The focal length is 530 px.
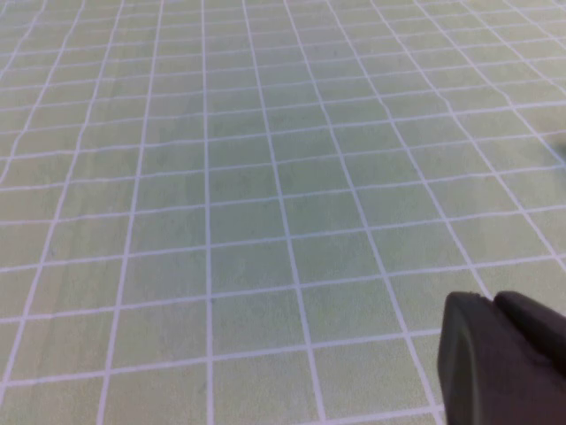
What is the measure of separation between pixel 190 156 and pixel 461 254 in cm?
21.1

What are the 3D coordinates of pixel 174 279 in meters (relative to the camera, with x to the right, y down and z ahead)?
(-0.061, 0.035, 0.313)

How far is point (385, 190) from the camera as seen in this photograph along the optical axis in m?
0.366

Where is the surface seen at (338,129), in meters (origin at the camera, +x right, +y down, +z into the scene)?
(0.047, -0.073, 0.431)

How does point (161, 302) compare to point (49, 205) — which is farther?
point (49, 205)

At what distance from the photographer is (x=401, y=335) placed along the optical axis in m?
0.274

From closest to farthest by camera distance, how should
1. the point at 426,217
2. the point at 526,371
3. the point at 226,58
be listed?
the point at 526,371
the point at 426,217
the point at 226,58

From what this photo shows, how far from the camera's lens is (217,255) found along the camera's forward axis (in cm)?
32.6

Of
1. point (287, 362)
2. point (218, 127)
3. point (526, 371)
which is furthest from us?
point (218, 127)

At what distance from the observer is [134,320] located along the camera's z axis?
0.953 ft

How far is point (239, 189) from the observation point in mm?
377

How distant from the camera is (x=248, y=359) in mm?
267

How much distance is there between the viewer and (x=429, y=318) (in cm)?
28.2

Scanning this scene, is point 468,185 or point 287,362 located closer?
point 287,362

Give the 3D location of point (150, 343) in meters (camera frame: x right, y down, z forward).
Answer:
(-0.067, 0.064, 0.278)

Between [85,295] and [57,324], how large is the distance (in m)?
0.022

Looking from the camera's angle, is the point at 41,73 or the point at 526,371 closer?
the point at 526,371

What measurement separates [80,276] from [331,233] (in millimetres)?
153

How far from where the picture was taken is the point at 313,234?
1.103 feet

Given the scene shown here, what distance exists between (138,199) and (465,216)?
0.719 ft

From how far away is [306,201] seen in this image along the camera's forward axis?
1.189 ft

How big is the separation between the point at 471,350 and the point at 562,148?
0.360 m

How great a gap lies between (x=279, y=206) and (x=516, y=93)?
24.6 centimetres
